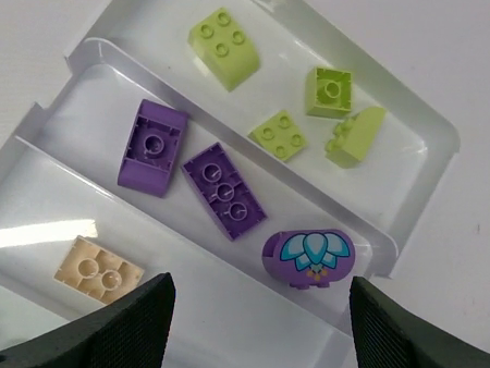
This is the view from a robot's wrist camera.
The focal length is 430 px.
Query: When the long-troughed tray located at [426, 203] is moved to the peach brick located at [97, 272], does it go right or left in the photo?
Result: left
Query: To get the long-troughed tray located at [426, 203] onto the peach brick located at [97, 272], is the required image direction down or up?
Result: down
